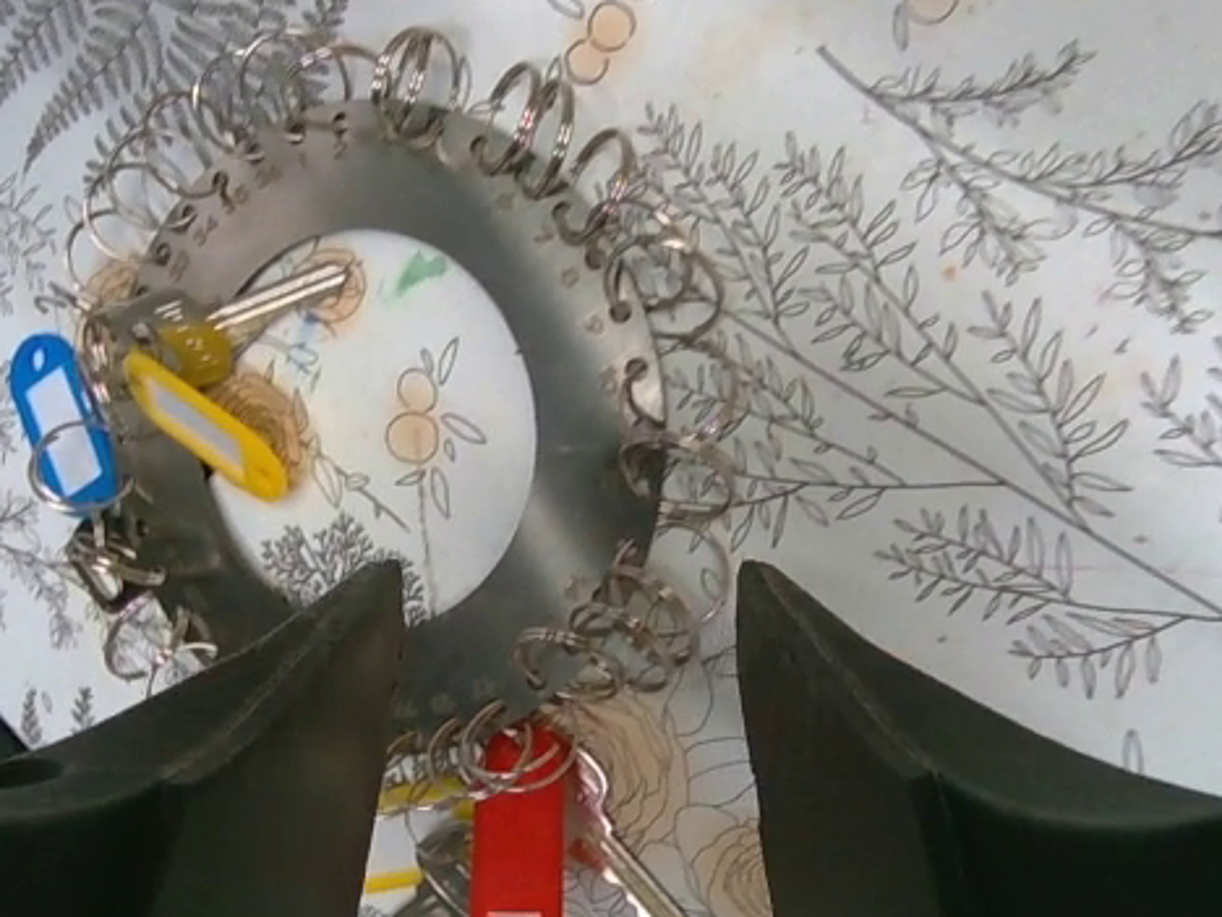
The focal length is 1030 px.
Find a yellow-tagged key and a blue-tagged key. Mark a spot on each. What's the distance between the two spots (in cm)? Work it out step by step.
Yellow-tagged key: at (212, 427), depth ~ 22.3 cm
Blue-tagged key: at (56, 419), depth ~ 25.5 cm
Gap across the image ~ 5.1 cm
Depth gap = 25.5 - 22.3 = 3.2 cm
Distance = sqrt(gap across the image**2 + depth gap**2) = sqrt(5.1**2 + 3.2**2) = 6.0 cm
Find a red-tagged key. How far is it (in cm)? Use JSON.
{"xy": [515, 876], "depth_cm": 19.4}
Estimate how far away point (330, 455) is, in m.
0.23
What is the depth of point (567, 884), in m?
0.21
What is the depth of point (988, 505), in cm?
17.6
